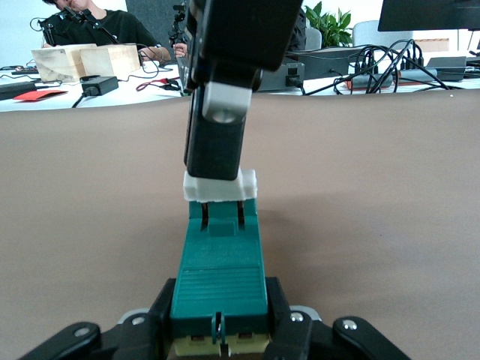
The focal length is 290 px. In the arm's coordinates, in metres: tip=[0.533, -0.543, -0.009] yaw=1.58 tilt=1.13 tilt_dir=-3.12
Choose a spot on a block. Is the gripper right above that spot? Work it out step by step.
Block: pixel (221, 255)
Spot straight below the gripper: (224, 293)
Offset right in the image ≈ 0.001 m
Offset up in the image ≈ -0.003 m
Image right, in the arm's axes = (cos(yaw), sin(yaw)) = (cos(1.58), sin(1.58)) = (-0.009, 1.000)
Image up, in the arm's axes = (-sin(yaw), cos(yaw)) = (-1.000, -0.009)
Move = offset right × image right + offset up × image up = 0.001 × (-0.009, 1.000) + (-0.003) × (-1.000, -0.009) = (0.003, 0.001) m
Goal = tip + move = (0.533, -0.543) + (0.003, 0.001) = (0.536, -0.542) m
Length of the move = √(0.003² + 0.001²) = 0.003 m
Lined up (within 0.02 m)? 0.003 < 0.02, so yes
